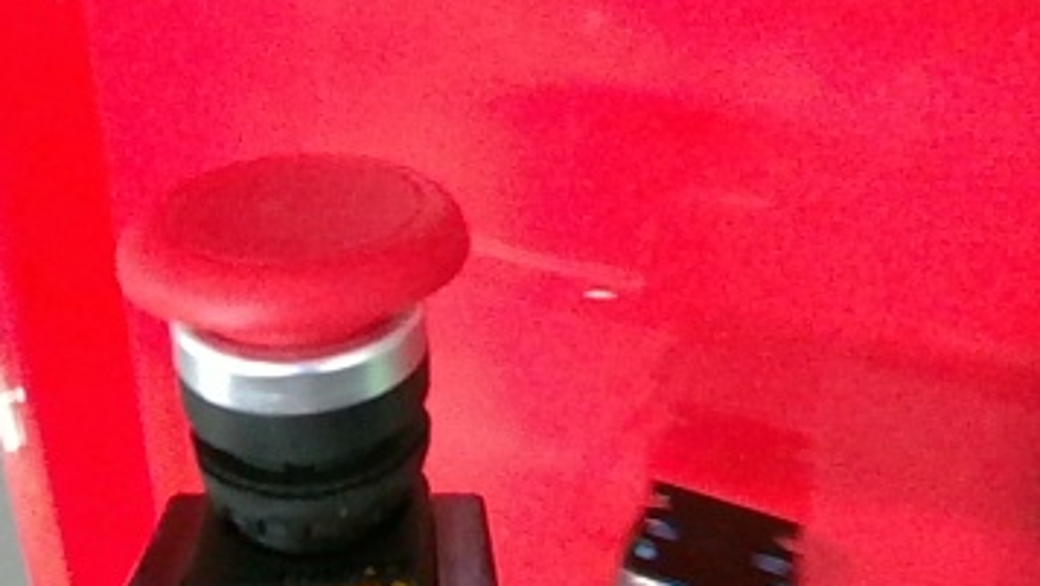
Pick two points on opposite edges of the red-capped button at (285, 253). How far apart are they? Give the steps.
Physical size ≈ 3.9 cm
Endpoints: (120, 253), (467, 253)
Apparent size = 467 - 120 = 347 px
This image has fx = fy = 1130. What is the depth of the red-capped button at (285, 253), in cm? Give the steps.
Depth = focal length · physical size / apparent size = 1130 · 3.9 / 347 = 12.7 cm
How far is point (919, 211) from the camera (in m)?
0.202
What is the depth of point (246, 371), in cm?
12.1
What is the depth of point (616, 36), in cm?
21.1
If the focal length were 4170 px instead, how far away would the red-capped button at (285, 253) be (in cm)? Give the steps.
Depth = focal length · physical size / apparent size = 4170 · 3.9 / 347 = 46.9 cm
